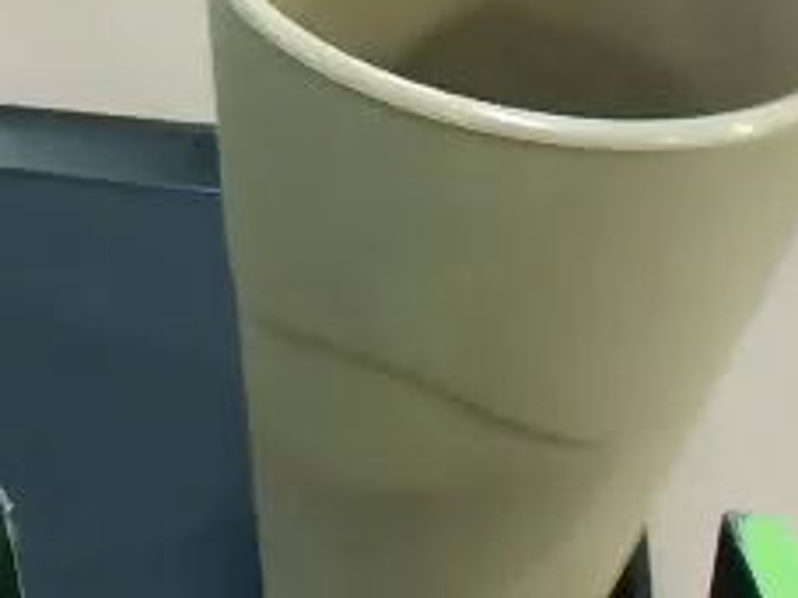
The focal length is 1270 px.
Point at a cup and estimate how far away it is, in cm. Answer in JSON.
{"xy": [547, 47], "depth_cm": 20.5}
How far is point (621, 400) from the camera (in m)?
0.151
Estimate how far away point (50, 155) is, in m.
0.352
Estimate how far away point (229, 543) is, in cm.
26.4
